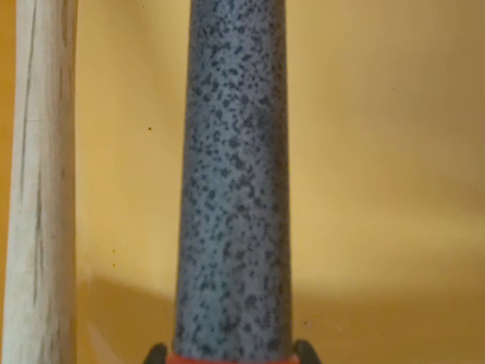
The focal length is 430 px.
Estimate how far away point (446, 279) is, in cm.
14.9
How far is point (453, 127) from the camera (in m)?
0.15
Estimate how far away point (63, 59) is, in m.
0.17
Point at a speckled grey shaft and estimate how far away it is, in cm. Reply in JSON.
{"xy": [234, 268], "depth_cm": 7.1}
